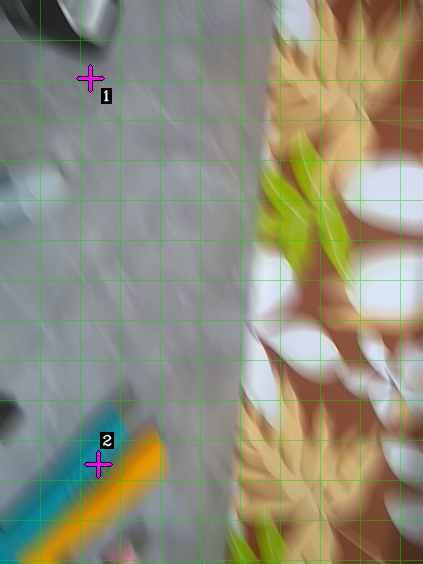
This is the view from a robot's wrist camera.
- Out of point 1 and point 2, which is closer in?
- point 1
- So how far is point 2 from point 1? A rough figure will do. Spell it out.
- two hundred eighty-two millimetres
